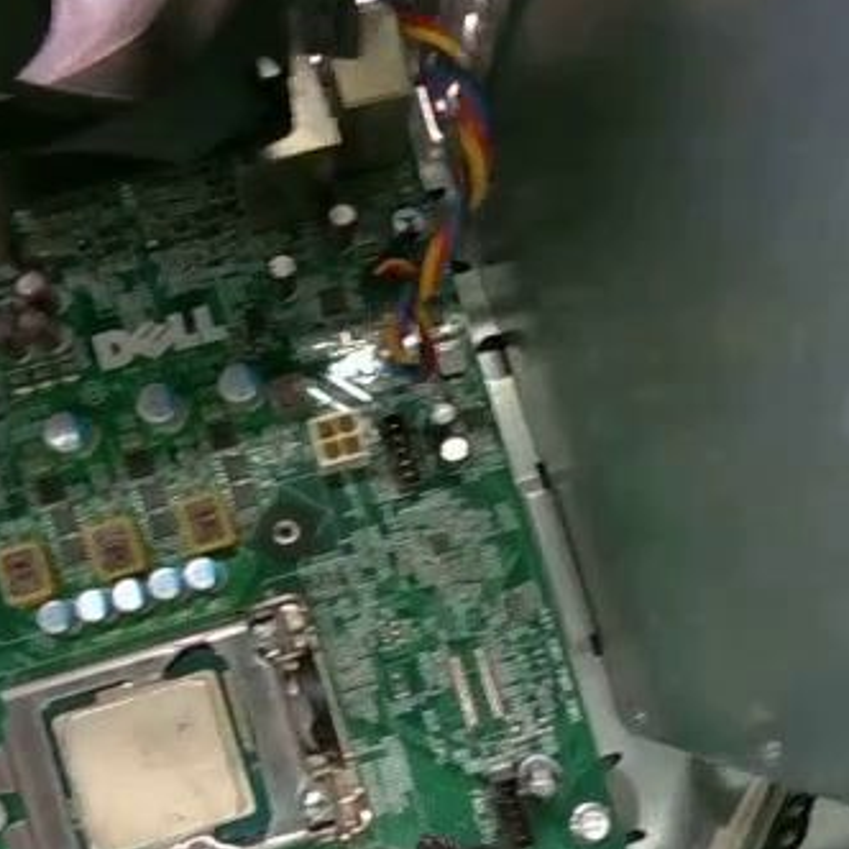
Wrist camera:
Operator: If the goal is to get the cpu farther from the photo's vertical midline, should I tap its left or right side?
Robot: right
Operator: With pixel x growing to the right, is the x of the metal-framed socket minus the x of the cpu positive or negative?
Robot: positive
